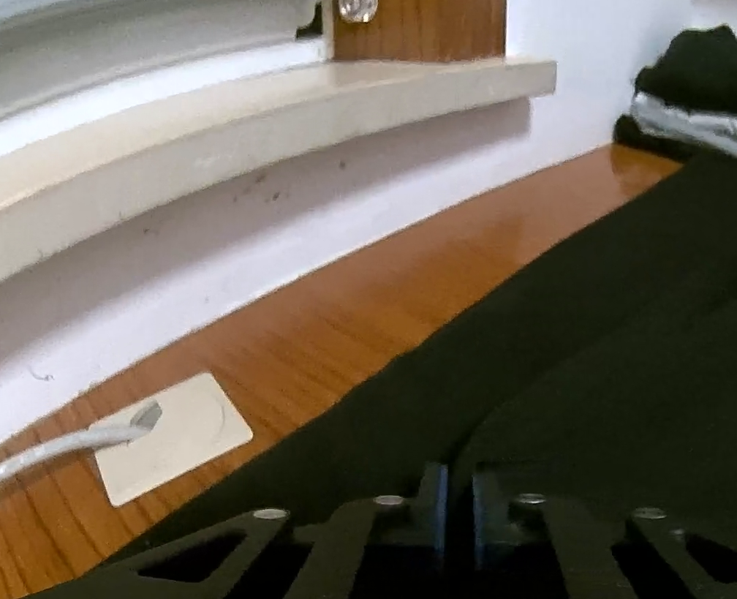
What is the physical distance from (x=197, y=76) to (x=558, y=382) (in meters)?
0.30

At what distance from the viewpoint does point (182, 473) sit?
205 millimetres

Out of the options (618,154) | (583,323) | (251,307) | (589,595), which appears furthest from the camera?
(618,154)

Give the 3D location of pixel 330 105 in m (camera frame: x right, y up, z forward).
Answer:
(-0.021, 0.096, 0.262)

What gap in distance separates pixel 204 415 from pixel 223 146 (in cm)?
11.6

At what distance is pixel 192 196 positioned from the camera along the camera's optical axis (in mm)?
269

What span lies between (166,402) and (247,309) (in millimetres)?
81

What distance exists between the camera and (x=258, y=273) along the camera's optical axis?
31.4 centimetres

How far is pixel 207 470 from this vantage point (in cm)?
20.6

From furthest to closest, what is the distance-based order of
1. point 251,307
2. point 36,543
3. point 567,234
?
point 567,234 → point 251,307 → point 36,543

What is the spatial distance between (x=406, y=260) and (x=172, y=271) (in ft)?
0.48

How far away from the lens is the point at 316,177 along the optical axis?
1.058 ft

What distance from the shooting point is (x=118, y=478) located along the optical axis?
0.666ft

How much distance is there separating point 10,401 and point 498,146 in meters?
0.39

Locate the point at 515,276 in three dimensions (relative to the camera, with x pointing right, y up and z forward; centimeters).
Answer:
(8.2, 1.4, 30.2)

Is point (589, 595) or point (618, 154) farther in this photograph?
point (618, 154)

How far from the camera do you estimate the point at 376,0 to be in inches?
13.42

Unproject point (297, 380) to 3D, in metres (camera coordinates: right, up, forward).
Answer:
(-0.033, -0.037, 0.251)

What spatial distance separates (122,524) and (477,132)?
363mm

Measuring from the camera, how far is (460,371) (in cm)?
22.3

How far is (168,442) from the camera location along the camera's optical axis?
22.0 cm

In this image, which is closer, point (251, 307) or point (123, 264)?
point (123, 264)

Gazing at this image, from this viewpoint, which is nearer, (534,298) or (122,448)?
(122,448)
